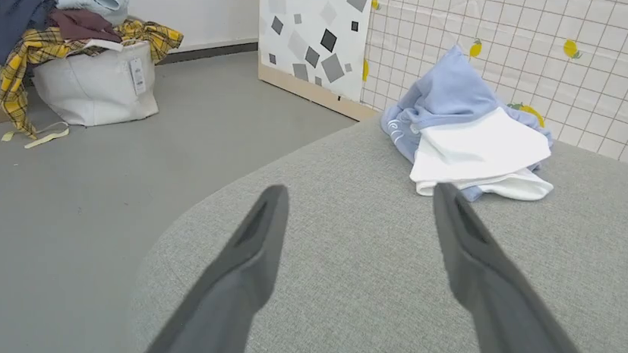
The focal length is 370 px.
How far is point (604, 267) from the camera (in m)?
0.294
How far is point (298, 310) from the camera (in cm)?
25.9
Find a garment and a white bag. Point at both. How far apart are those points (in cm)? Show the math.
Garment: at (446, 89), depth: about 36.1 cm
White bag: at (89, 85), depth: about 108.7 cm
Gap across the image: about 87.7 cm
Depth gap = 108.7 - 36.1 = 72.6 cm
Straight-line distance = sqrt(gap across the image^2 + depth gap^2) = sqrt(87.7^2 + 72.6^2) = 113.9 cm
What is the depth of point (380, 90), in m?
1.285
